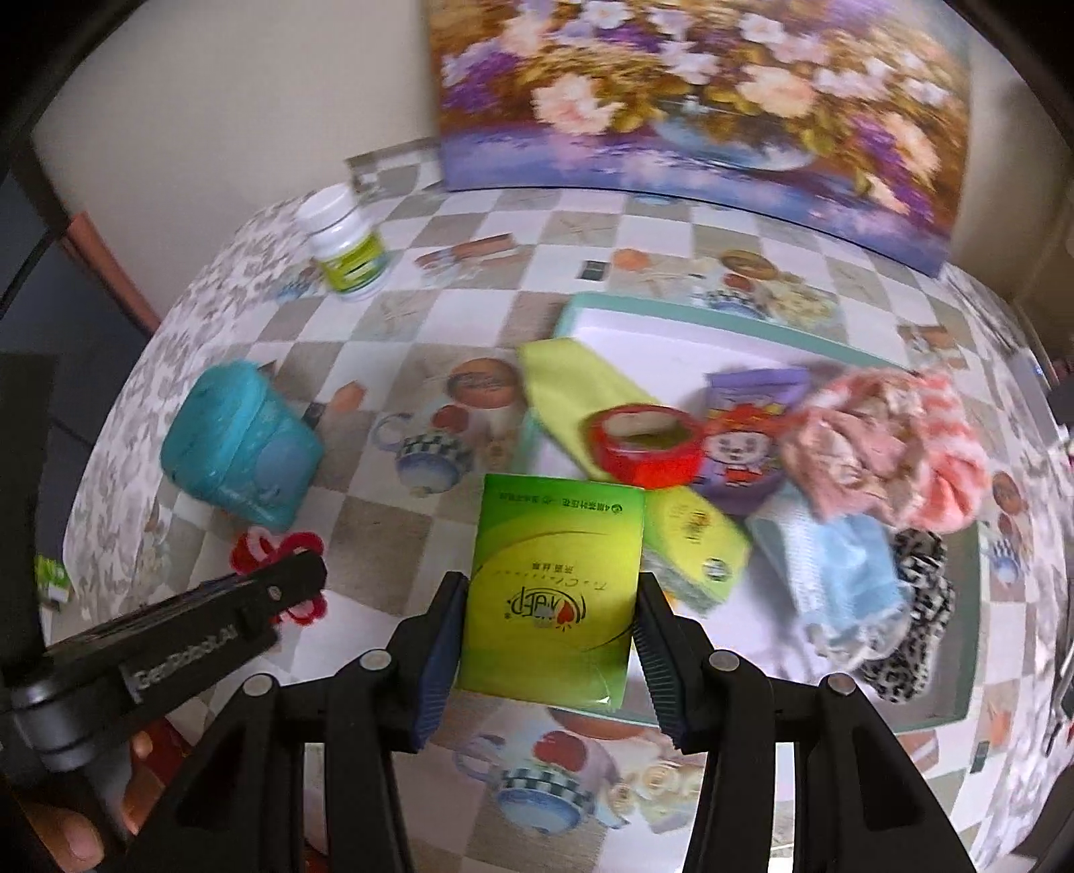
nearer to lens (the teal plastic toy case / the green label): the teal plastic toy case
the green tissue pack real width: 4.5cm
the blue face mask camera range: 14.7cm
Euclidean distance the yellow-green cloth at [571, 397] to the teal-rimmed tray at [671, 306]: 9.7cm
